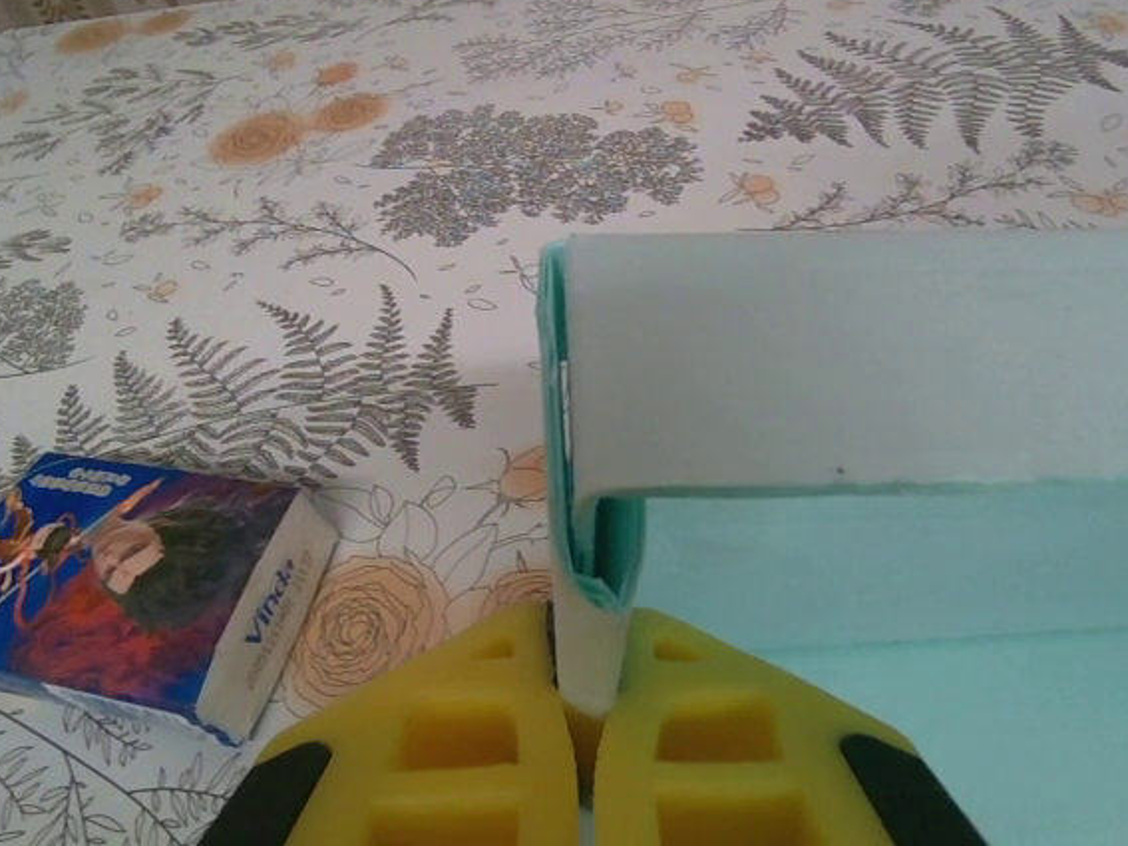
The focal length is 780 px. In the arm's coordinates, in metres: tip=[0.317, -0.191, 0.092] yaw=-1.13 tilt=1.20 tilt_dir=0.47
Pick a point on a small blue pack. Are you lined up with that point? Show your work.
Small blue pack: pixel (126, 588)
Where the gripper would land if lowered straight down: (584, 653)
Gap right in the image: about -0.101 m
Gap up in the image: about 0.040 m
Image right, in the arm's axes = (cos(yaw), sin(yaw)) = (cos(-1.13), sin(-1.13)) = (0.427, -0.904)
Image up, in the arm's axes = (-sin(yaw), cos(yaw)) = (0.904, 0.427)
Move = gap right * image right + gap up * image up = -0.101 * (0.427, -0.904) + 0.040 * (0.904, 0.427) = (-0.007, 0.108) m
Goal = tip + move = (0.317, -0.191) + (-0.007, 0.108) = (0.310, -0.083) m
Distance to move = sqrt((-0.007)^2 + 0.108^2) = 0.108 m
Lined up (within 0.02 m)? 0.108 >= 0.02, so no
